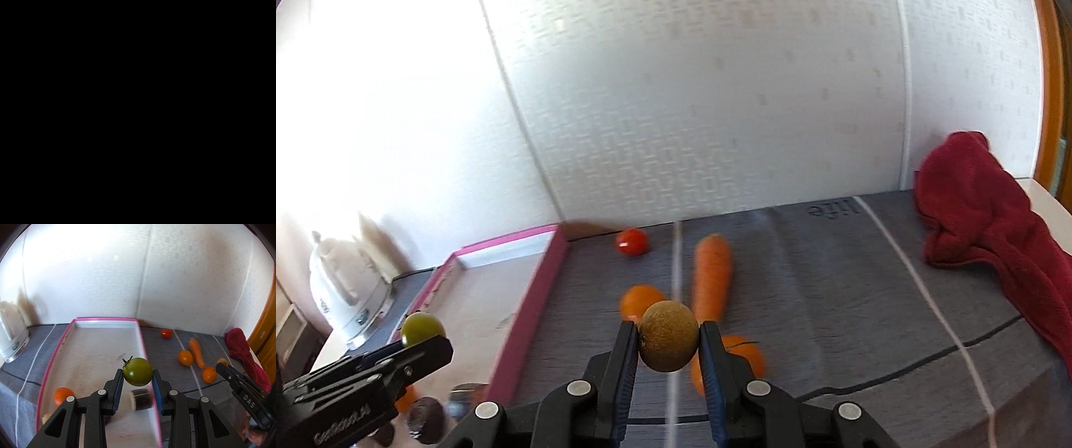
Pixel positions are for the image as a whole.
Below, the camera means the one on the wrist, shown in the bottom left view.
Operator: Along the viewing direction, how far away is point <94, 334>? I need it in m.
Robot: 0.266 meters
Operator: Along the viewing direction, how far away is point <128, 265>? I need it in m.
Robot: 0.194 meters
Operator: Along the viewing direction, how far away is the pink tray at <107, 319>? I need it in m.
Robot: 0.279 meters
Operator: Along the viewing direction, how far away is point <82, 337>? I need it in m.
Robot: 0.250 meters
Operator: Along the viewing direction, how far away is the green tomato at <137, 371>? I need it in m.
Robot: 0.103 meters
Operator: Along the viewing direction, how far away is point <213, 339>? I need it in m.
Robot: 0.338 meters
